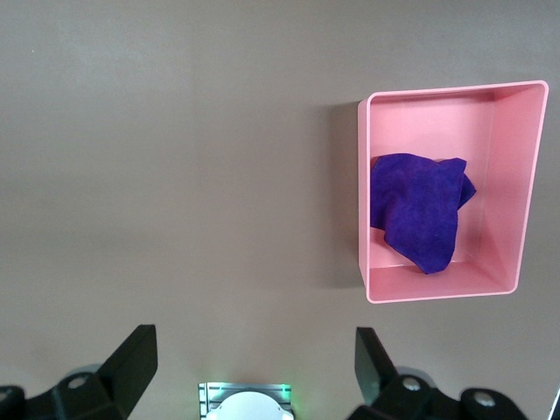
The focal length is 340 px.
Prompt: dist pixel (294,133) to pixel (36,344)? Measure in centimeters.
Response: Roughly 67.3 cm

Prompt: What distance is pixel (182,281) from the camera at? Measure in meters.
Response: Roughly 0.643 m

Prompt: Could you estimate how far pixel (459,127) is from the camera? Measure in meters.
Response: Roughly 0.560 m

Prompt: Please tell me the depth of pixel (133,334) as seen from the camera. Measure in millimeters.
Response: Roughly 137 mm

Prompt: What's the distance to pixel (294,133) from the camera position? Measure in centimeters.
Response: Roughly 56.1 cm

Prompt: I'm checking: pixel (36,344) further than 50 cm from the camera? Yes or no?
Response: Yes

